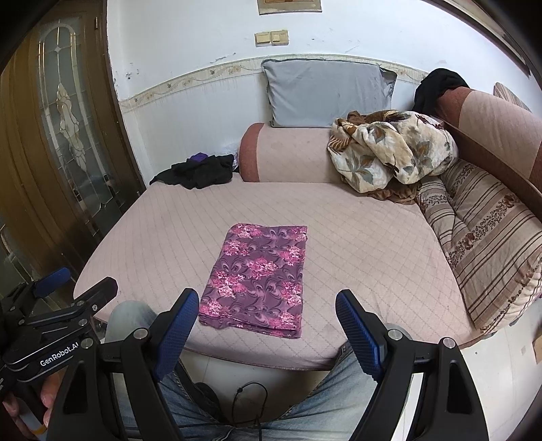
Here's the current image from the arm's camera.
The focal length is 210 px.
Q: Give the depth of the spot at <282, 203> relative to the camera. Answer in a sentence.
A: The image puts the spot at <282, 203> at a depth of 79 centimetres.
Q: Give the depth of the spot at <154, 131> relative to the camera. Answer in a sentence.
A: The image puts the spot at <154, 131> at a depth of 118 centimetres.
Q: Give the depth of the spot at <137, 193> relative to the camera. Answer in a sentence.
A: The image puts the spot at <137, 193> at a depth of 132 centimetres.
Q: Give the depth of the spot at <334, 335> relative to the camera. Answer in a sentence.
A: The image puts the spot at <334, 335> at a depth of 40 centimetres.
